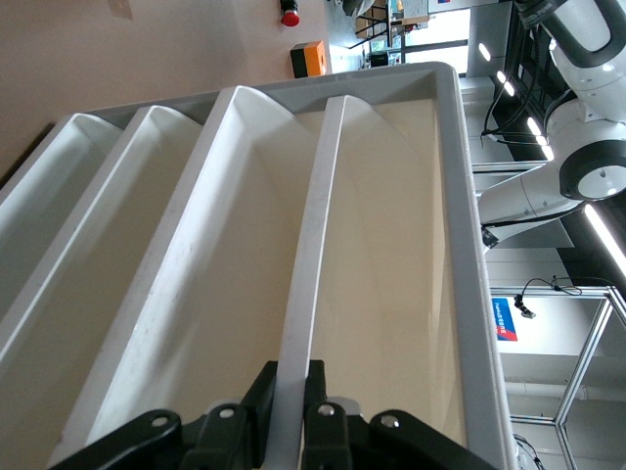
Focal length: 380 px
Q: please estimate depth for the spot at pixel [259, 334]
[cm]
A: 21.2
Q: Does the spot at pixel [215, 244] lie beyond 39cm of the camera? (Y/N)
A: N
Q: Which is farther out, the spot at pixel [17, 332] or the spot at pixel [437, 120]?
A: spot at pixel [437, 120]
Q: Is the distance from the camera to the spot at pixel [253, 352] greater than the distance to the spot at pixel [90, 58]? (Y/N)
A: N
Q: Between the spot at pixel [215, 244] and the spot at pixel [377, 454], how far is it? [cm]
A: 13.2
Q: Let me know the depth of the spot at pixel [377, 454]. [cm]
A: 10.6
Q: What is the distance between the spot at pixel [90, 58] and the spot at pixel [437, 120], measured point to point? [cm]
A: 29.3
